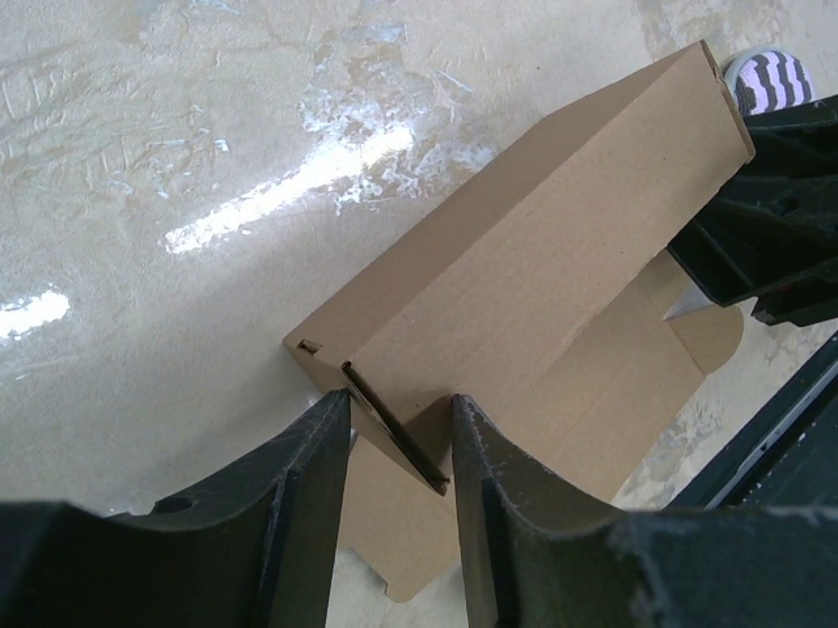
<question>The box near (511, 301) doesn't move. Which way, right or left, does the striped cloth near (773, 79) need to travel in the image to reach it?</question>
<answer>left</answer>
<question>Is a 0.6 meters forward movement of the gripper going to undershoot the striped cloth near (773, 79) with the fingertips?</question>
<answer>Nope.</answer>
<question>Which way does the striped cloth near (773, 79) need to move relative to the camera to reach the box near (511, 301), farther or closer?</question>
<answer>closer</answer>
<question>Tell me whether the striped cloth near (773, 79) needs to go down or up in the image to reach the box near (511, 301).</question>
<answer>down</answer>
